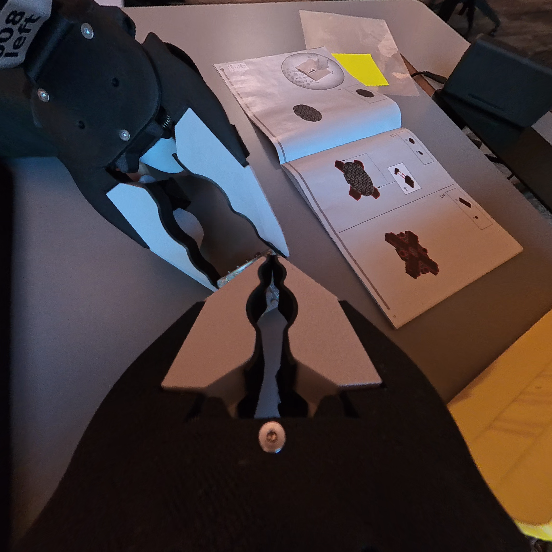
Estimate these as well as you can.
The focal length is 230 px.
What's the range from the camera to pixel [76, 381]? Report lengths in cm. 15.3 cm
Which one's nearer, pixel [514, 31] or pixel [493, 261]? pixel [493, 261]
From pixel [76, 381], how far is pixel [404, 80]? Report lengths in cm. 51.5 cm
